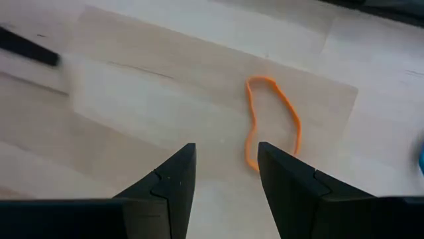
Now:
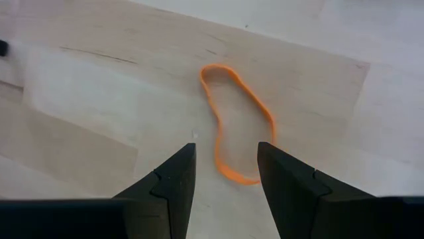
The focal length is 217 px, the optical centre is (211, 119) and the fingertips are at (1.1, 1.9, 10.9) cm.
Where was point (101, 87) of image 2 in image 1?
[144, 97]
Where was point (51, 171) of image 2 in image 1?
[85, 171]
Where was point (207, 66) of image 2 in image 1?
[253, 77]
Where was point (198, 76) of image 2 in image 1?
[243, 86]
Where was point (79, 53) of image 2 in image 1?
[125, 68]
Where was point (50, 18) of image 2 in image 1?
[102, 38]
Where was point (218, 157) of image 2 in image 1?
[250, 152]
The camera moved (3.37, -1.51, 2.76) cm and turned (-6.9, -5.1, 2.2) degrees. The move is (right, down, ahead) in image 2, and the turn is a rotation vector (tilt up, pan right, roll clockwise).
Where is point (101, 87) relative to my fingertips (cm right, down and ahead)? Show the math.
Same point in image 1: (144, 97)
Lens distortion: small
With the camera's turn undone = (144, 97) rotated by (6.9, 5.1, -2.2) degrees = (162, 73)
Disparity in x = 162 - 101 = 61 px
Pixels from centre = 162 - 211 = -49 px
Depth = (focal length * move right - pixels from centre * move ahead) / disparity = (217 * 3.37 - (-49) * 2.76) / 61 = (731.29 - (-135.24)) / 61 = 866.53 / 61 = 14.2 cm
Right of the camera = (x - centre x) * depth / focal length = (101 - 211) * 14.2 / 217 = -7.2 cm
Down from the camera = (y - centre y) * depth / focal length = (87 - 119) * 14.2 / 217 = -2.1 cm
Offset = (right, down, depth) - fingertips = (-7.2, -2.1, 14.2) - (1.1, 1.9, 10.9) = (-8.3, -4.0, 3.3) cm
Between the fingers? no
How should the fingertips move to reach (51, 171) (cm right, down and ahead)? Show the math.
Same point in image 1: (85, 171)
Lens distortion: small
With the camera's turn undone = (85, 171) rotated by (6.9, 5.1, -2.2) degrees = (113, 146)
Disparity in x = 113 - 51 = 62 px
Pixels from centre = 113 - 211 = -98 px
Depth = (focal length * move right - pixels from centre * move ahead) / disparity = (217 * 3.37 - (-98) * 2.76) / 62 = (731.29 - (-270.48)) / 62 = 1001.77 / 62 = 16.2 cm
Right of the camera = (x - centre x) * depth / focal length = (51 - 211) * 16.2 / 217 = -11.9 cm
Down from the camera = (y - centre y) * depth / focal length = (171 - 119) * 16.2 / 217 = 3.9 cm
Offset = (right, down, depth) - fingertips = (-11.9, 3.9, 16.2) - (1.1, 1.9, 10.9) = (-13.0, 2.0, 5.3) cm
Between the fingers? no
